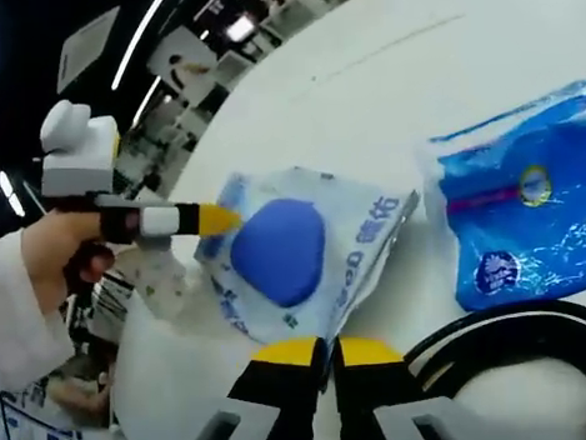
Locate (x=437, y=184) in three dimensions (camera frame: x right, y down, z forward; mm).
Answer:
(57, -14, 92)

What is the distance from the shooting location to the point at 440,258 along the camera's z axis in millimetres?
113

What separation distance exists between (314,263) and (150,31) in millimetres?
5545

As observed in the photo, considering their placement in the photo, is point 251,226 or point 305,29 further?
point 305,29

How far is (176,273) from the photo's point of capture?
26.5 centimetres

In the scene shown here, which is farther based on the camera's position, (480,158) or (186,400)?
(186,400)

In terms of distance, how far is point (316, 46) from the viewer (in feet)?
1.560

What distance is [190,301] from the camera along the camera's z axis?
0.280 metres

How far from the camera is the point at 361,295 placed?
0.107 m

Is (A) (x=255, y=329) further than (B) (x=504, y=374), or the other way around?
(A) (x=255, y=329)

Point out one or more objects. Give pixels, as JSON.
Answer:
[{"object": "coiled black cable", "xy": [559, 335]}, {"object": "blue printed bag", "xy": [559, 210]}]

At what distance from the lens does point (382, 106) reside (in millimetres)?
204

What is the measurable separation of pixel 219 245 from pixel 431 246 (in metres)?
0.198

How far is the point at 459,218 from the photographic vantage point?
9.6cm

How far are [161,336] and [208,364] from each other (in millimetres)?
145

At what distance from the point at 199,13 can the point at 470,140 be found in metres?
3.664

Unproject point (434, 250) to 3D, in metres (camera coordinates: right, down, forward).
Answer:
(0.069, 0.016, 0.117)

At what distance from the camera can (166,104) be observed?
13.843 feet
